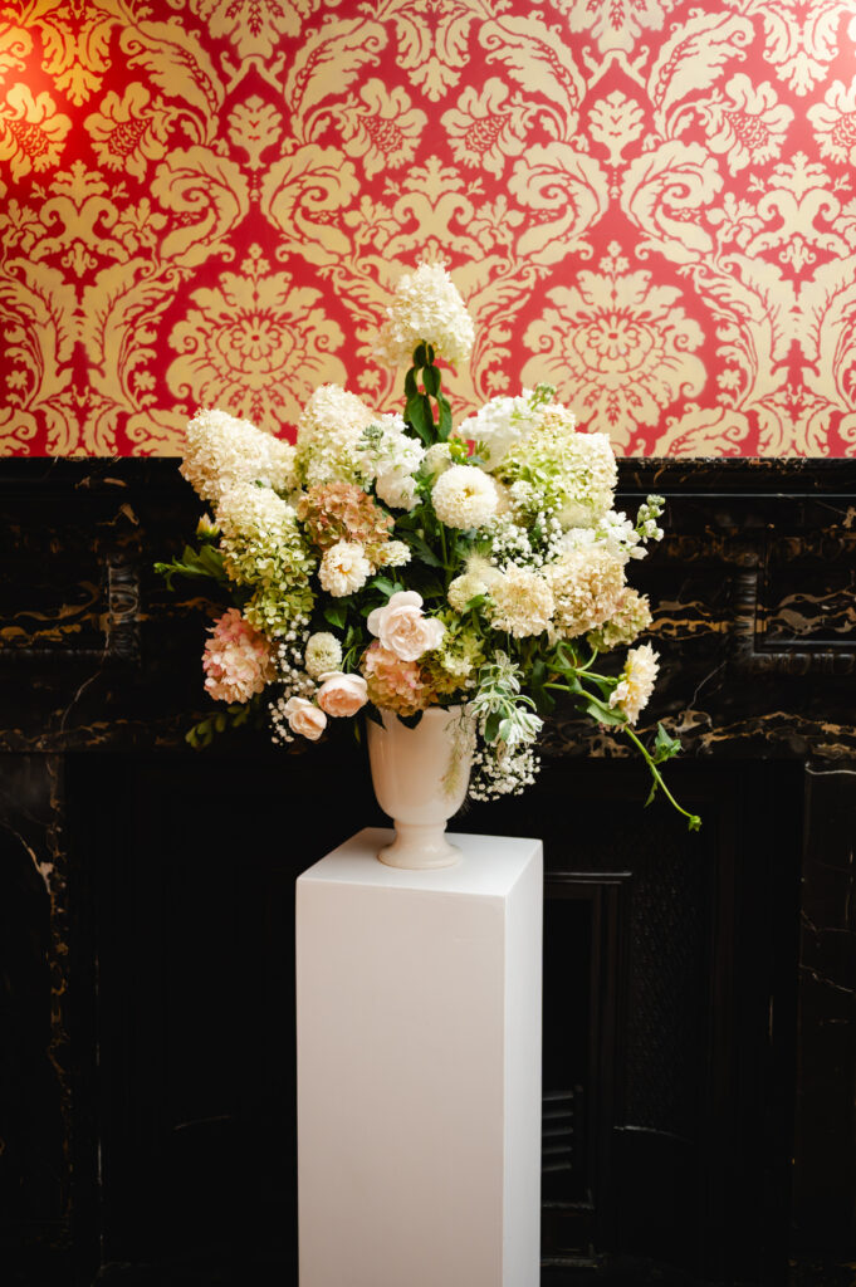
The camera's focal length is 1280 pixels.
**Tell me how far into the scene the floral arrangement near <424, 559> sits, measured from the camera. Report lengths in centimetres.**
177.7

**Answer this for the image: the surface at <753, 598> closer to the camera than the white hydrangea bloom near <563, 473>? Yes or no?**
no

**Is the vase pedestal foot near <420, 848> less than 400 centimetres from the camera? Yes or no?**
yes

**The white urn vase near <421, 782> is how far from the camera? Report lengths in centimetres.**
187.2

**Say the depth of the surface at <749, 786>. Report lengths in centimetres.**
231.6

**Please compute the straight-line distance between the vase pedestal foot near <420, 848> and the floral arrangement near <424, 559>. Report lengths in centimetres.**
45.1

